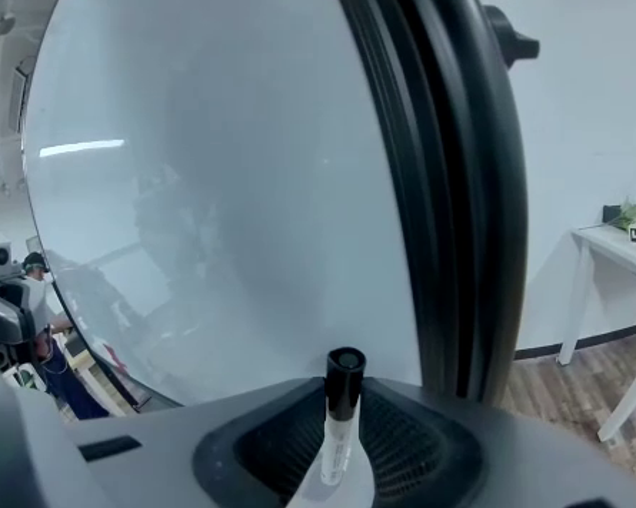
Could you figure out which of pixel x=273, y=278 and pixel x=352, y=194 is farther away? pixel x=273, y=278
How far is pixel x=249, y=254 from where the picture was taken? approx. 106 millimetres
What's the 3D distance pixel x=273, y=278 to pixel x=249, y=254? approx. 17 millimetres
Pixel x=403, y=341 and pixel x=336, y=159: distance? approx. 84 millimetres
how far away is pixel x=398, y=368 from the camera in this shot approx. 96 millimetres
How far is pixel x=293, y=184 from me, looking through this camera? approx. 85 millimetres
